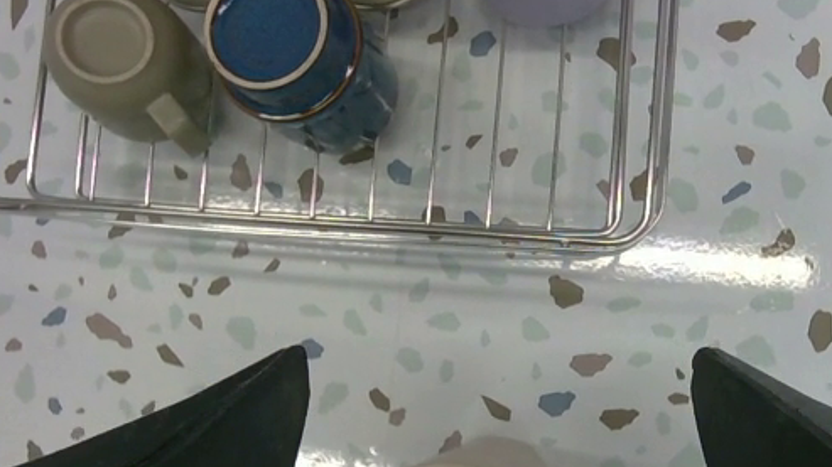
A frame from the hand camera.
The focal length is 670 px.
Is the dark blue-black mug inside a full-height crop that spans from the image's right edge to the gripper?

no

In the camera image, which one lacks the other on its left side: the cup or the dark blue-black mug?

the cup

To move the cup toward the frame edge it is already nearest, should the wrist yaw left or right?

right

